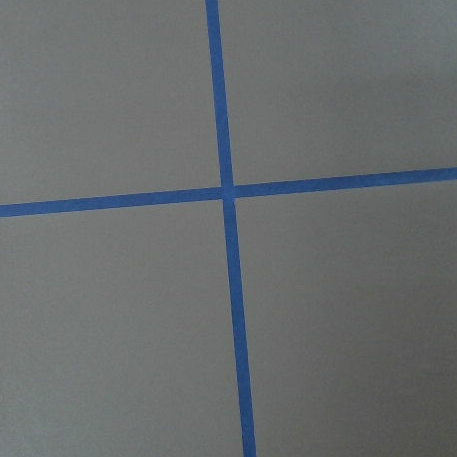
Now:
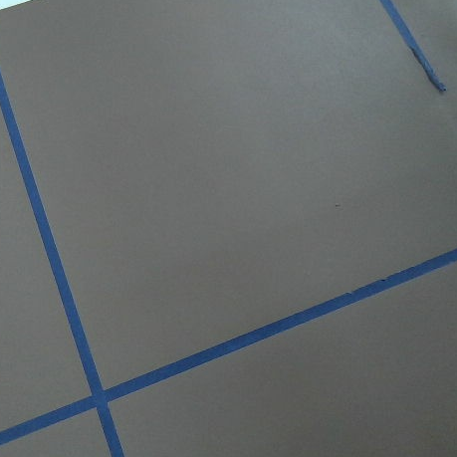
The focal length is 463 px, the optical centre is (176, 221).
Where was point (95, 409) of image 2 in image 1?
[220, 201]
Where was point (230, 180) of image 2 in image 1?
[432, 5]
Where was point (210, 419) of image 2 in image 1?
[334, 244]
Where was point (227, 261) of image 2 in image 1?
[402, 92]
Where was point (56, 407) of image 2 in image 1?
[182, 188]
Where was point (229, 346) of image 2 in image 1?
[376, 180]
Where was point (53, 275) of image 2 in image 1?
[209, 55]
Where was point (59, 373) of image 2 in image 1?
[192, 157]
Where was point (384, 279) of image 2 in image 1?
out of view
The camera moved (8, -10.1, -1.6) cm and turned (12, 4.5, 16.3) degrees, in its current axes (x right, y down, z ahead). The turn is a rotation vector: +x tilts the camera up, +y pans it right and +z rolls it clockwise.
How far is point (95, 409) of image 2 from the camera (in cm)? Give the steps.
Match in image 1: (220, 201)
Lens distortion: small
With the camera's turn undone = (220, 201) rotated by (-12, -4.5, -16.3) degrees = (191, 291)
Shift in y = 291 - 409 = -118 px
Pixels from centre = 291 - 221 = 70 px
Depth = (focal length * move down - pixels from centre * move ahead) / shift = (463 * (-10.1) - 70 * (-1.6)) / (-118) = (-4676.3 - (-112)) / (-118) = -4564.3 / (-118) = 38.7 cm
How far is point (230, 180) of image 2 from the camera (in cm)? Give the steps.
Match in image 1: (432, 5)
Lens distortion: small
With the camera's turn undone = (432, 5) rotated by (-12, -4.5, -16.3) degrees = (319, 68)
Shift in y = 68 - 180 = -112 px
Pixels from centre = 68 - 221 = -153 px
Depth = (focal length * move down - pixels from centre * move ahead) / shift = (463 * (-10.1) - (-153) * (-1.6)) / (-112) = (-4676.3 - 244.8) / (-112) = -4921.1 / (-112) = 43.9 cm
